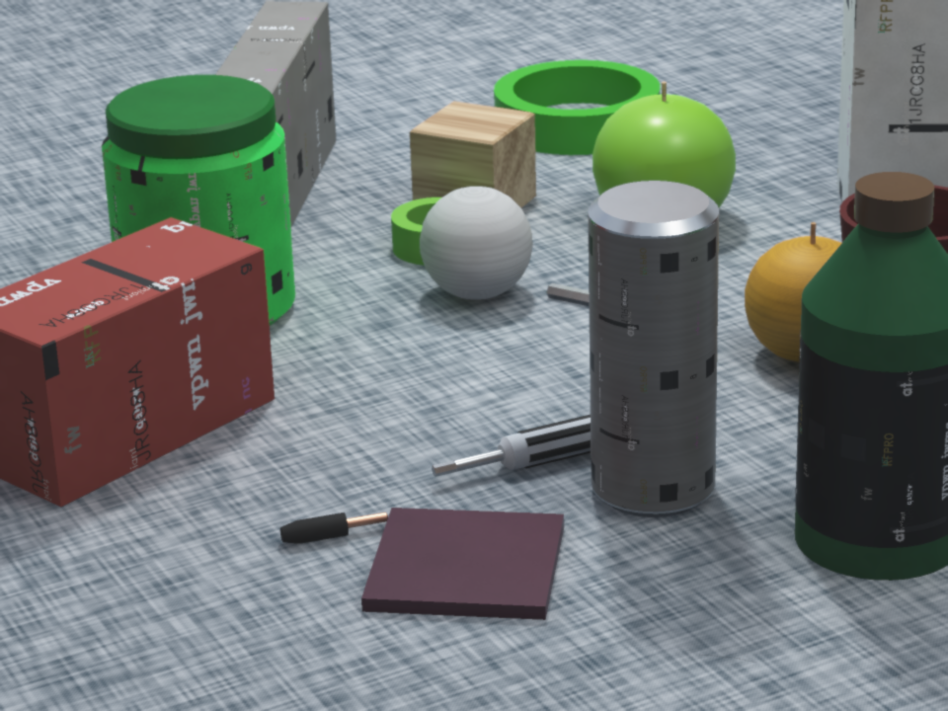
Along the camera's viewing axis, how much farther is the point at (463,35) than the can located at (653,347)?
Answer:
About 62.3 centimetres
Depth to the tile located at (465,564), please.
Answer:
About 97.7 centimetres
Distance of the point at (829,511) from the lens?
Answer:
About 96.5 centimetres
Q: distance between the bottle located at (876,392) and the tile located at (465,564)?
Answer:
About 17.9 centimetres
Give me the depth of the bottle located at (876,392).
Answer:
About 93.2 centimetres
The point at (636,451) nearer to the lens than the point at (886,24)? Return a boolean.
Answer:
True
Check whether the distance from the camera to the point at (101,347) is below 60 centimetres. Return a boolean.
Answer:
False
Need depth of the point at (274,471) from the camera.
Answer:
About 106.6 centimetres
